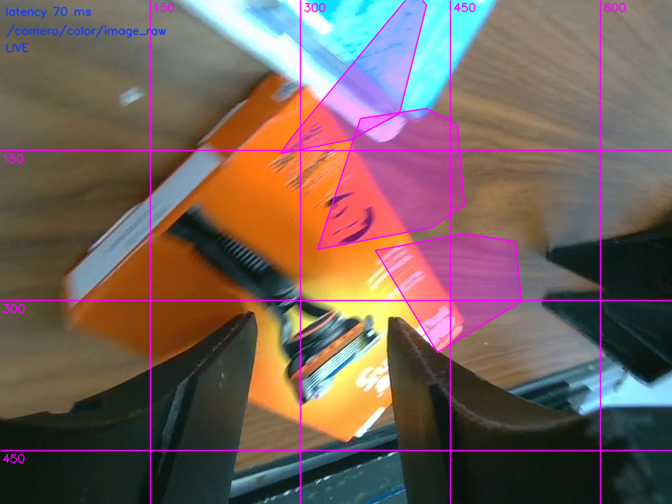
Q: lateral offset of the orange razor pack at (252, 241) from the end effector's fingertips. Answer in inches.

Close to 0.9 inches left.

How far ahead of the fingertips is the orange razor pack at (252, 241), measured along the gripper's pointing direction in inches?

Roughly 0.6 inches ahead of the tips.

